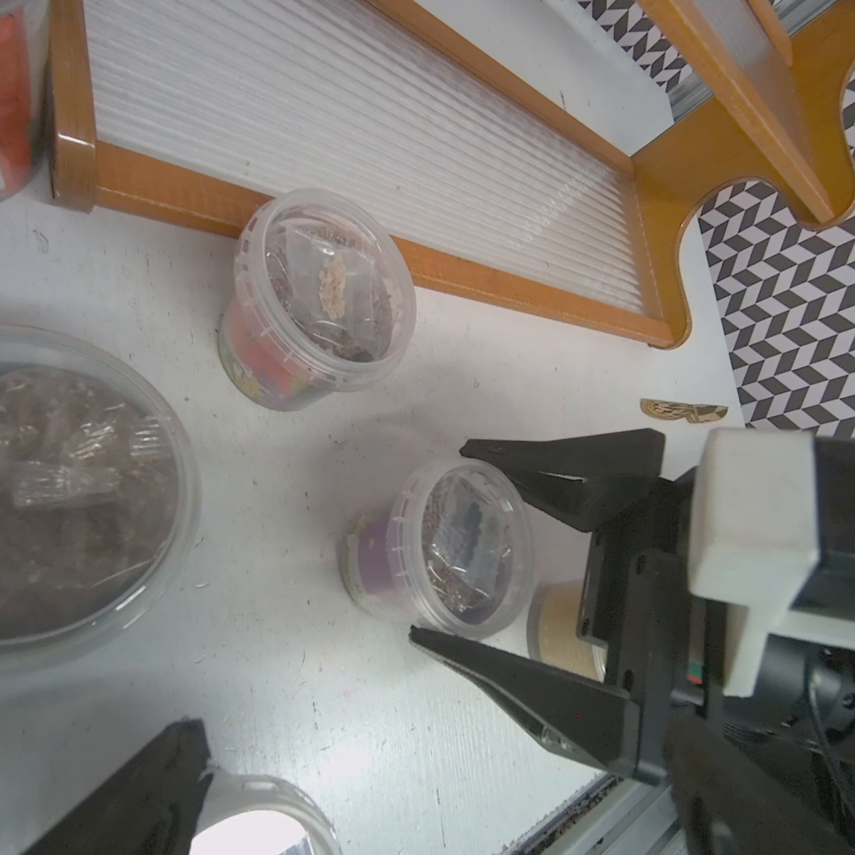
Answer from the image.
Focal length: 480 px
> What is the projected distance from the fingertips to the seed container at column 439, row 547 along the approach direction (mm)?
90 mm or so.
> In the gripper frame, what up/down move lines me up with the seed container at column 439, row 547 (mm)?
Move the gripper 27 mm down.
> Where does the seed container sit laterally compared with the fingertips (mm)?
Estimate: 14 mm right.
